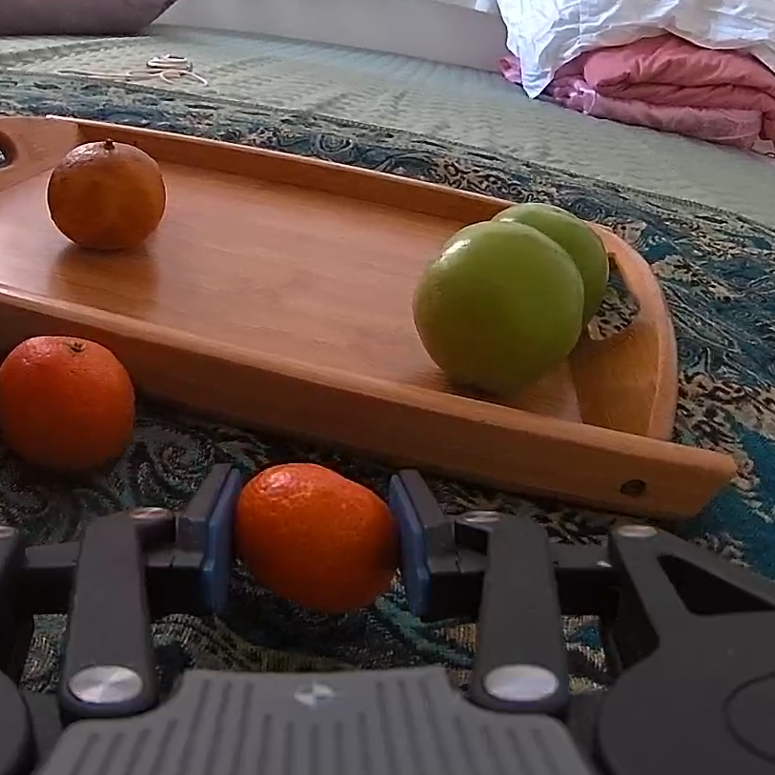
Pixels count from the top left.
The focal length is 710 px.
If the orange seen at column 63, row 396 tows the green apple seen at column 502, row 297 behind it, which way is the pair heading in the image, right or left?
(A) right (B) left
=> B
Which side edge of the image is the orange seen at column 63, row 396 close to, left or right?
(A) left (B) right
=> A
To get the wooden tray seen at column 264, row 310 more centred, should the arm rotate the camera a bit left?
(A) yes (B) no
=> A
